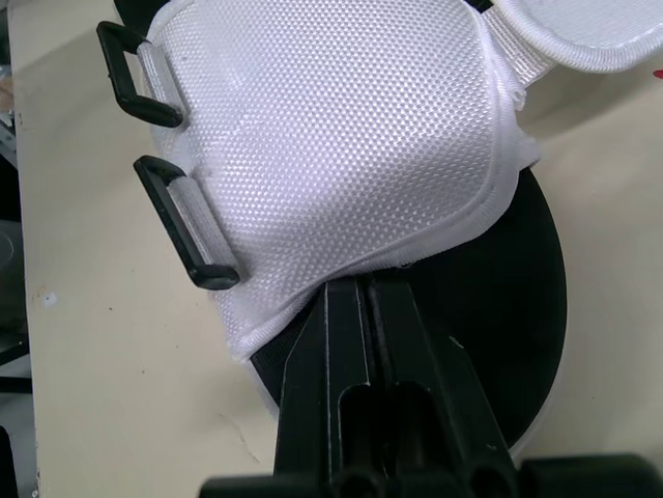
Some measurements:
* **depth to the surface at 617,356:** 11.2 cm
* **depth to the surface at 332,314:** 7.8 cm
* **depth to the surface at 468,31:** 9.2 cm
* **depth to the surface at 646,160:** 14.4 cm
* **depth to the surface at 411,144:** 8.5 cm
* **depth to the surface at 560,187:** 14.1 cm
